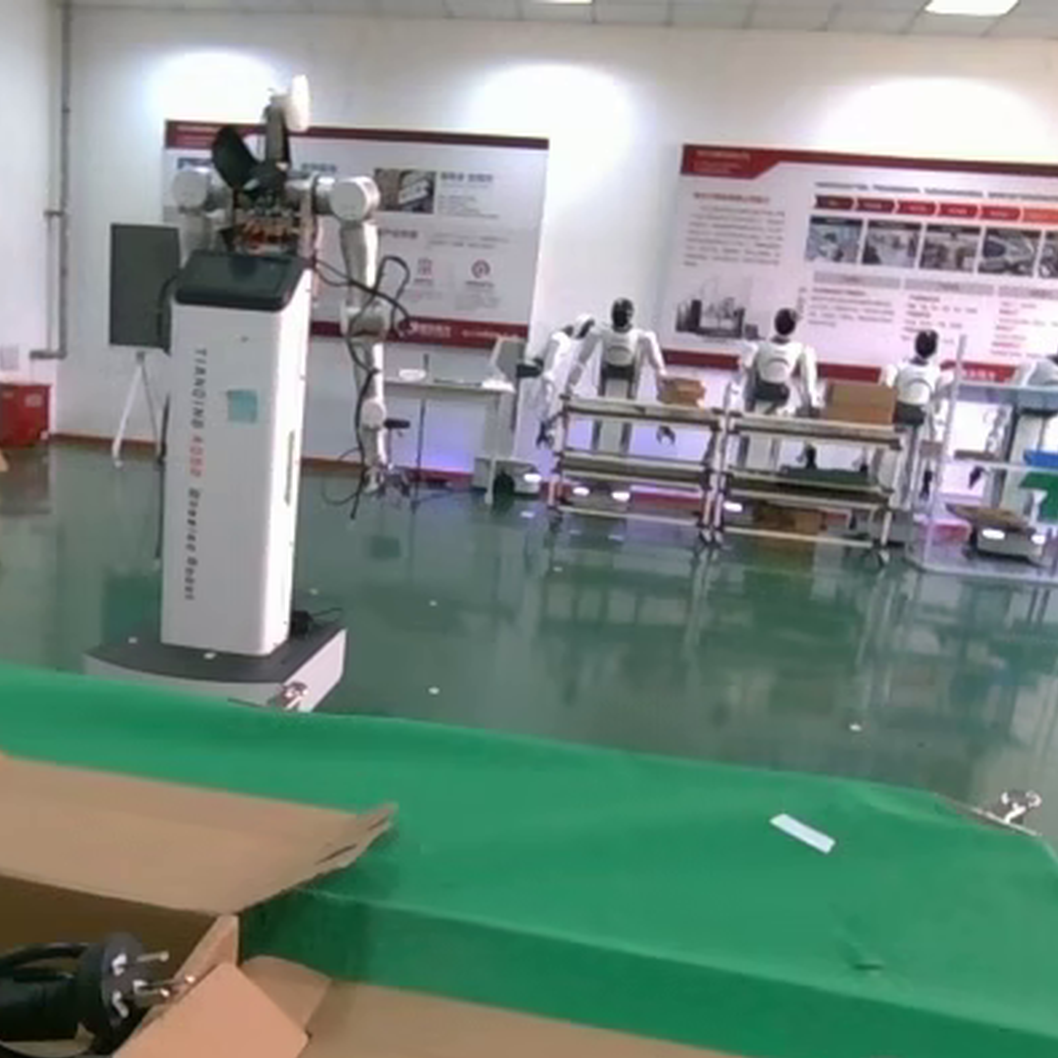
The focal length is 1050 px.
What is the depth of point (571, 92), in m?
6.080
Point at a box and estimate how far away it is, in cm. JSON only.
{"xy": [855, 403], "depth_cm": 580.0}
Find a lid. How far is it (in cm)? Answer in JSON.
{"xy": [145, 842], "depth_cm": 56.9}
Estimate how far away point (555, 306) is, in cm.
634.9
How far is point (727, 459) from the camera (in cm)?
587.0
